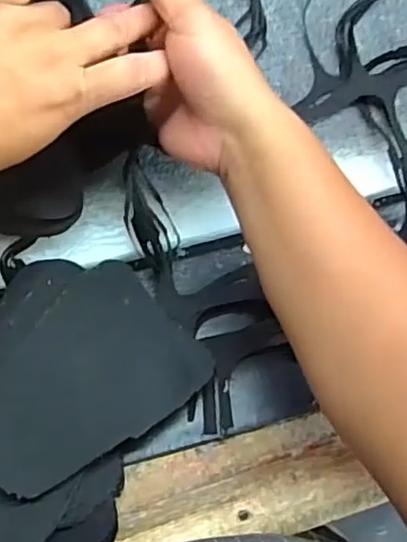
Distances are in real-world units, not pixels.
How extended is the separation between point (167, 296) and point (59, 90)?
173 mm

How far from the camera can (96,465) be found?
389mm

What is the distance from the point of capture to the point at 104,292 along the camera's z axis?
1.328 ft

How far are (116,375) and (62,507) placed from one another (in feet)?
0.29

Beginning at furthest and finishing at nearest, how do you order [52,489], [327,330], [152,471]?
1. [152,471]
2. [52,489]
3. [327,330]

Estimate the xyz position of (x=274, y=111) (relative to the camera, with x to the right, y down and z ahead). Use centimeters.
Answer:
(4.0, -8.9, 35.1)

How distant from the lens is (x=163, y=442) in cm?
42.3

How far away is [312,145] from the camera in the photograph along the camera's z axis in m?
0.35

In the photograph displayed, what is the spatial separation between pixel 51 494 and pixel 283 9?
38.0 cm

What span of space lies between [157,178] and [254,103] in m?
0.11

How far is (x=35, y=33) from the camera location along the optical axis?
12.45 inches

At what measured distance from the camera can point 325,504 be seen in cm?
40.2

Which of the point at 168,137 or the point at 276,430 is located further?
the point at 276,430

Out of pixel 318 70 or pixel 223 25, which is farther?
pixel 318 70

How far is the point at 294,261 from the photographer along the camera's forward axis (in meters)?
0.34

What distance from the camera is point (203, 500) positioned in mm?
412

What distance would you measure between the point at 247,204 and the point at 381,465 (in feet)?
0.53

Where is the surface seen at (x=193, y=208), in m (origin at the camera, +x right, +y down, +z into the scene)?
(-0.007, -0.045, 0.442)

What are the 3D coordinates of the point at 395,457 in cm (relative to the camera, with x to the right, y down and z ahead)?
(9.8, 9.6, 31.5)

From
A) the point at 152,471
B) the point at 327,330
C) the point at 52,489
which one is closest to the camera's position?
the point at 327,330

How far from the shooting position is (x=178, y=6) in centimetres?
34.6

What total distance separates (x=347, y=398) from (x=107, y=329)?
159mm
